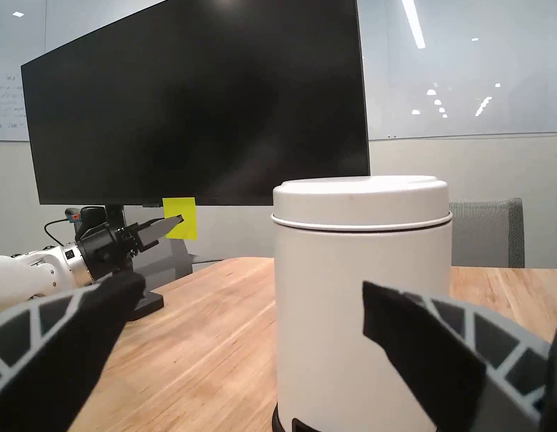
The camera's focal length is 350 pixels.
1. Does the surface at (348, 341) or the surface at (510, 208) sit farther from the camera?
surface at (510, 208)
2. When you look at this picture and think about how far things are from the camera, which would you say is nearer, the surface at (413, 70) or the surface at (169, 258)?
surface at (169, 258)
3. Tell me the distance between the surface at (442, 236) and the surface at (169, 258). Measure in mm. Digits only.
1197
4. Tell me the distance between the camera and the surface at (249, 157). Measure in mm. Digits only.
531
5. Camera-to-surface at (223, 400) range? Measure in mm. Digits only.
420
